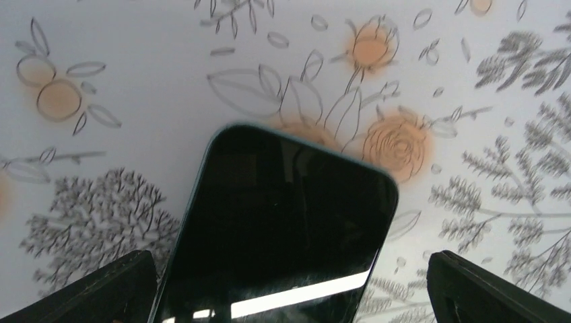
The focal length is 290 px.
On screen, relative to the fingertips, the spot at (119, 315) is lower.
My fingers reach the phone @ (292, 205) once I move 0mm right, 14mm up and 14mm forward.
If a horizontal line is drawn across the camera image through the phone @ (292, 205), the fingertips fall below it.
